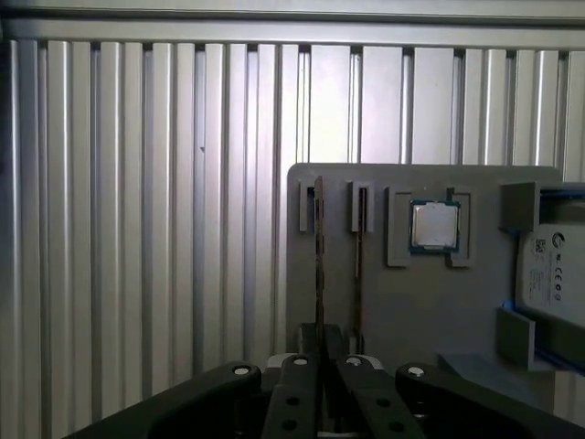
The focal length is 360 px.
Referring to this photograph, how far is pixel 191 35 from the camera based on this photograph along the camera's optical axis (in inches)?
10.63

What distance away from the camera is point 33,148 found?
27.2 cm

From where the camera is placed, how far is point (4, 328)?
27.8 cm

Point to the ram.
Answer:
(318, 257)

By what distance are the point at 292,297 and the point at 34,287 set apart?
199 mm

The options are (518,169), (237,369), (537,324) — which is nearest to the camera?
(237,369)

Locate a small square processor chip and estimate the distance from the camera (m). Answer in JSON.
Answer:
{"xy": [433, 227], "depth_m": 0.256}

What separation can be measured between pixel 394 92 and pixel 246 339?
219mm

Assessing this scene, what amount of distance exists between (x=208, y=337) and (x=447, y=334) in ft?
0.597

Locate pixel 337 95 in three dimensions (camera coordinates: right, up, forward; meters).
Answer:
(0.034, 0.096, 0.271)

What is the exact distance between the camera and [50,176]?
273mm

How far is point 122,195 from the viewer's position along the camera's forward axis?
27.4cm

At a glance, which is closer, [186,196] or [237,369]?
[237,369]

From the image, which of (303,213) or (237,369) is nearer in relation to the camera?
(237,369)

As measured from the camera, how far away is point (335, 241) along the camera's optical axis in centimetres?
26.8

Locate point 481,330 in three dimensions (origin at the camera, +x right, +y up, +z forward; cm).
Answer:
(14.2, -8.1, 27.1)

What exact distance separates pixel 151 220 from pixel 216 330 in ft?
0.321

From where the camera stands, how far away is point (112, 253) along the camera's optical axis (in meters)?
0.275

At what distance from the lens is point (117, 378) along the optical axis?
279 mm
